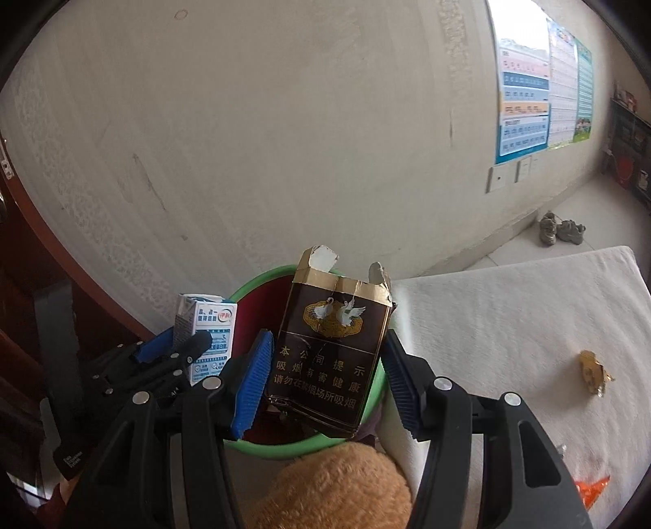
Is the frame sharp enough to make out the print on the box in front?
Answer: Yes, the large characters on it are clearly legible.
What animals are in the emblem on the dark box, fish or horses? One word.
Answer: Birds
What distance is there between the white-covered table at pixel x=508, y=325 and the torn dark brown cigarette pack at pixel x=329, y=354? Say it as you would aloud.
Answer: two hundred fifty-three millimetres
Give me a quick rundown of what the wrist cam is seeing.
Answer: Two black grippers with blue pads are in view, and the one in front is around an open dark box with Chinese text, above a green-rimmed bin. A white and blue carton is on the left, and a white-covered surface with a few small scraps is on the right. Behind them is a pale patterned wall with posters, plus a pair of shoes on the tiled floor.
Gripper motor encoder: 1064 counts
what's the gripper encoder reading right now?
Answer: 1064 counts
Am I right that the white-covered table at pixel x=508, y=325 is closer to the camera than the spot at x=202, y=348, or not?
Answer: no
Guess how far the tan furry cushion at pixel x=337, y=488 is from the lens. Say it as you would aloud.
Answer: one hundred twenty-six millimetres
